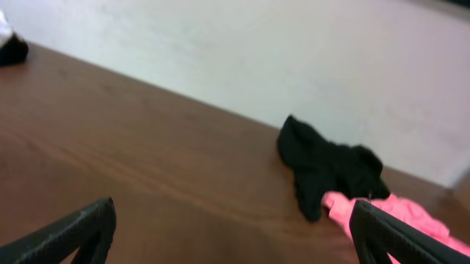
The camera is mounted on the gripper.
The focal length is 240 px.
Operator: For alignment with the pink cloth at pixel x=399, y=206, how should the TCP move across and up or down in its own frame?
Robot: right 29 centimetres and down 22 centimetres
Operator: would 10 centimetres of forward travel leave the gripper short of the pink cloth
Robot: yes
